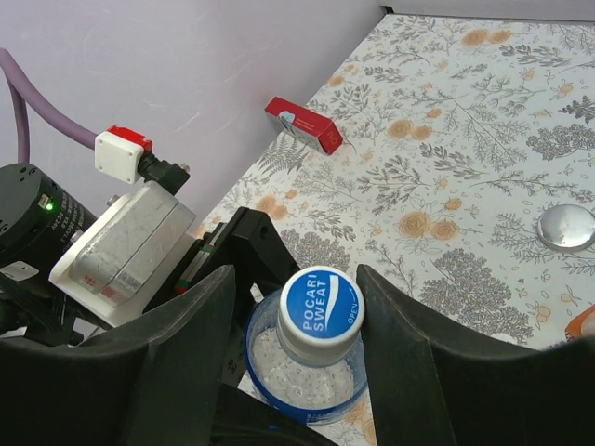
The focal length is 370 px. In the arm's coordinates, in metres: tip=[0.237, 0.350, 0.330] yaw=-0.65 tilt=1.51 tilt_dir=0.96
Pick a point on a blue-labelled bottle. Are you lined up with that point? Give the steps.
Blue-labelled bottle: at (304, 347)
Spot straight below the gripper: (458, 402)
Error right in the image ≈ 0.009 m (measured in the arm's xy plane; from this camera angle, the point appears left of the landing spot)
Error up in the image ≈ -0.033 m (measured in the arm's xy plane; from this camera angle, the point appears above the landing spot)
Image right, in the arm's axes = (cos(yaw), sin(yaw)) = (cos(-0.65), sin(-0.65)) = (0.796, -0.605)
Image up, in the arm's axes = (-sin(yaw), cos(yaw)) = (0.605, 0.796)
Move = error right × image right + error up × image up = 0.009 × (0.796, -0.605) + (-0.033) × (0.605, 0.796) = (-0.013, -0.032) m
Goal = tip + move = (0.237, 0.350) + (-0.013, -0.032) = (0.224, 0.318) m
Length of the move = √((-0.013)² + (-0.032)²) = 0.035 m
Lined up (within 0.02 m)? 0.035 ≥ 0.02, so no
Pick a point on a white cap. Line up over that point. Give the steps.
White cap: at (321, 306)
Spot straight below the gripper: (458, 402)
Error right in the image ≈ 0.017 m (measured in the arm's xy plane; from this camera angle, the point appears left of the landing spot)
Error up in the image ≈ -0.021 m (measured in the arm's xy plane; from this camera angle, the point appears above the landing spot)
Image right, in the arm's axes = (cos(yaw), sin(yaw)) = (cos(-0.65), sin(-0.65)) = (0.796, -0.605)
Image up, in the arm's axes = (-sin(yaw), cos(yaw)) = (0.605, 0.796)
Move = error right × image right + error up × image up = 0.017 × (0.796, -0.605) + (-0.021) × (0.605, 0.796) = (0.001, -0.027) m
Goal = tip + move = (0.237, 0.350) + (0.001, -0.027) = (0.238, 0.323) m
Length of the move = √(0.001² + (-0.027)²) = 0.027 m
Lined up already (within 0.02 m)? 0.027 ≥ 0.02, so no
